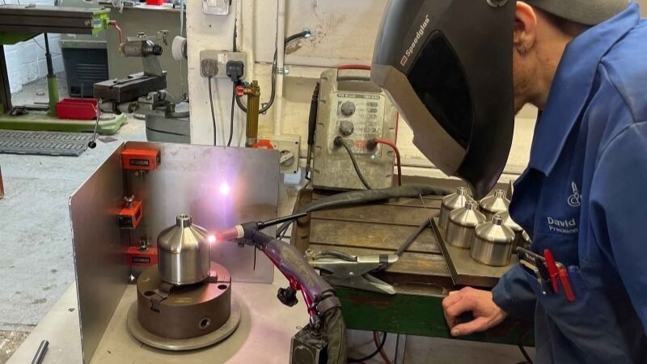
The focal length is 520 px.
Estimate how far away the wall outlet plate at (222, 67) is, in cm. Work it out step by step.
Opposite edges: (199, 61), (247, 63)
Physical span ≈ 15.4 cm
Apparent span = √((247 − 199)² + (63 − 61)²) = 48 px
Distance = focal length × physical span ÷ apparent span = 520 × 15.4 ÷ 48 = 166.8 cm
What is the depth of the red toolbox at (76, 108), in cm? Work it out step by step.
Opposite edges: (55, 108), (97, 109)
Physical span ≈ 32.9 cm
Apparent span = √((97 − 55)² + (109 − 108)²) = 42 px
Distance = focal length × physical span ÷ apparent span = 520 × 32.9 ÷ 42 = 407.3 cm
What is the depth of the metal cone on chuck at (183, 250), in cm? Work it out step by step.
Opposite edges: (183, 214), (183, 285)
Physical span ≈ 13.7 cm
Apparent span = 285 − 214 = 71 px
Distance = focal length × physical span ÷ apparent span = 520 × 13.7 ÷ 71 = 100.3 cm
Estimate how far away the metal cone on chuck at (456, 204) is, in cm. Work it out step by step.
Opposite edges: (468, 190), (438, 223)
Physical span ≈ 10.6 cm
Apparent span = √((468 − 438)² + (223 − 190)²) = 45 px
Distance = focal length × physical span ÷ apparent span = 520 × 10.6 ÷ 45 = 122.5 cm
